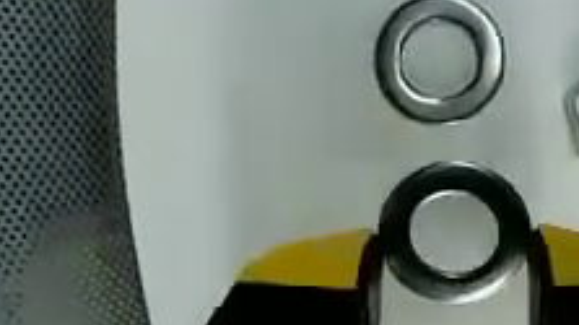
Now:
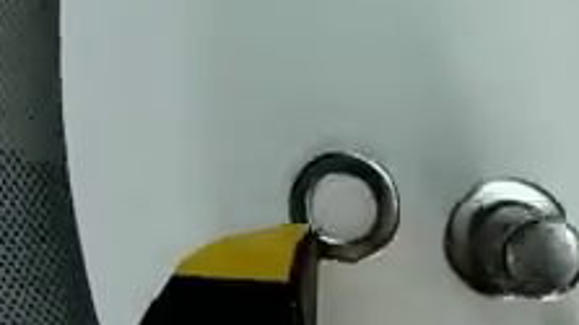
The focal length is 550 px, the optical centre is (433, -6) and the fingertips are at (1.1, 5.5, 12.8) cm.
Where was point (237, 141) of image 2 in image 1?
out of view
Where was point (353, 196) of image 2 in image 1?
[450, 46]
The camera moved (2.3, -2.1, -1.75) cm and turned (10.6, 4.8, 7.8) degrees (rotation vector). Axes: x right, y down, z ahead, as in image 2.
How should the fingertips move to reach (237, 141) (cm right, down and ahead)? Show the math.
In image 1: out of view, so can't triangulate
Estimated depth ≈ 17.4 cm
Right of the camera ≈ -6.7 cm
Down from the camera ≈ 5.0 cm
Offset = (right, down, depth) − fingertips = (-6.7, 5.0, 17.4) − (1.1, 5.5, 12.8) = (-7.8, -0.5, 4.6) cm
Would closing now pinch that exact spot? no
